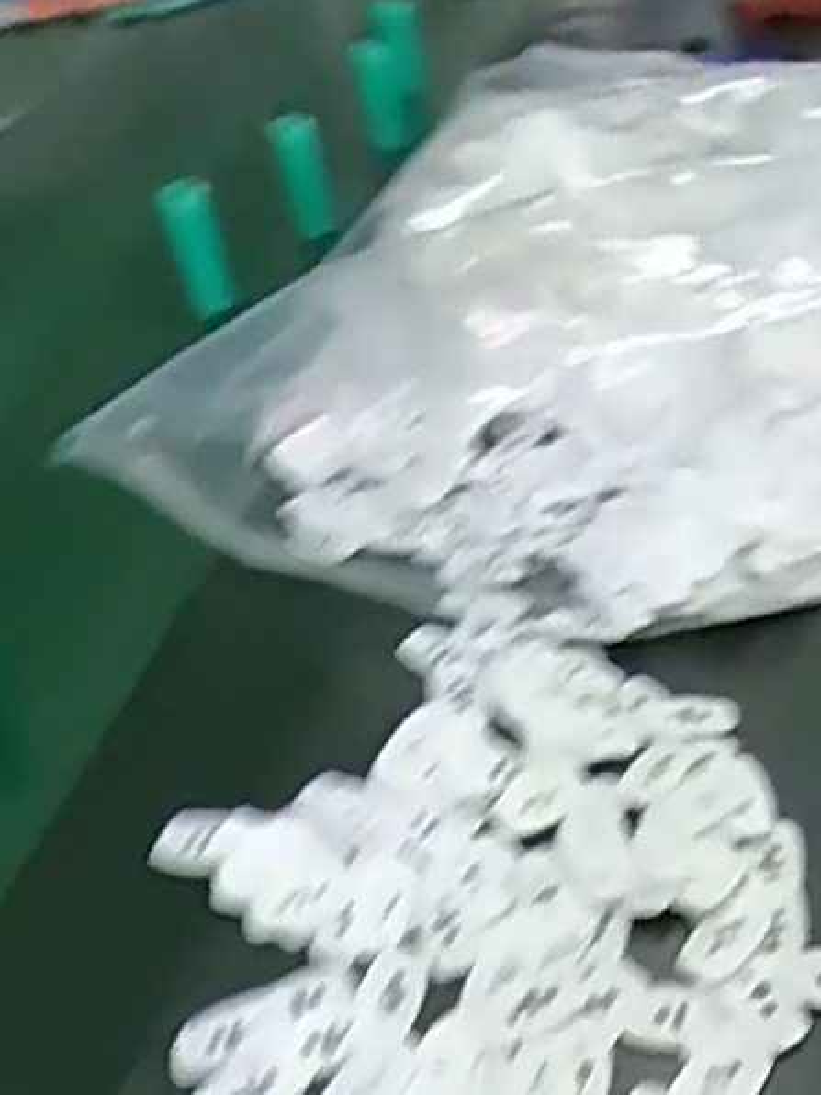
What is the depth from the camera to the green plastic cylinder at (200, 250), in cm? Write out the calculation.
Edges: (177, 179), (221, 315)
Actual span parallel to the image plane ≈ 7.8 cm
Span in pixels = √((221 − 177)² + (315 − 179)²) = 143 px
Focal length ≈ 1230 px
Distance = focal length × actual span / span in pixels = 1230 × 7.8 / 143 = 67.1 cm
